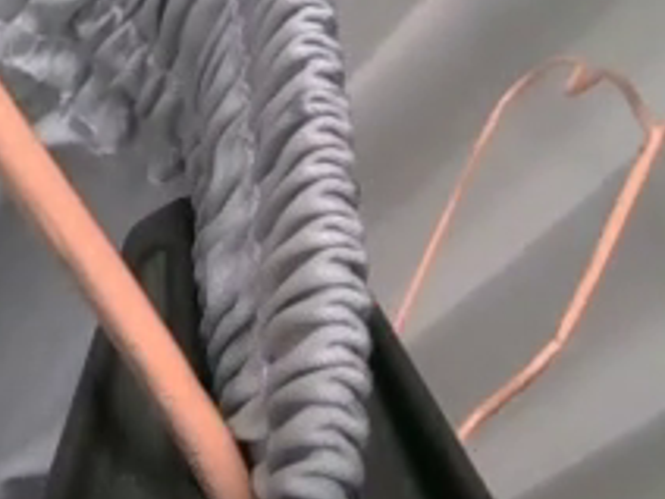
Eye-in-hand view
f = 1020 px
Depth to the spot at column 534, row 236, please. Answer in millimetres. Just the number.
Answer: 1083
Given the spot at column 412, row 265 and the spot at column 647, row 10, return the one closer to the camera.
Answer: spot at column 647, row 10
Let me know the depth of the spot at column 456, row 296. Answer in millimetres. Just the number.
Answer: 1144
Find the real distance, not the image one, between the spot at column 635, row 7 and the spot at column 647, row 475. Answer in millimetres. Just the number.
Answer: 438
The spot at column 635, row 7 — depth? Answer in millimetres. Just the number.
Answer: 1006
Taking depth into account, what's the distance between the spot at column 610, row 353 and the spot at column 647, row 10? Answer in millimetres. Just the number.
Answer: 323
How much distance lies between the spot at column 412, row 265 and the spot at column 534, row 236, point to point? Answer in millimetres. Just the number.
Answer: 145
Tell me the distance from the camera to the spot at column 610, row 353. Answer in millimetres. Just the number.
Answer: 1054
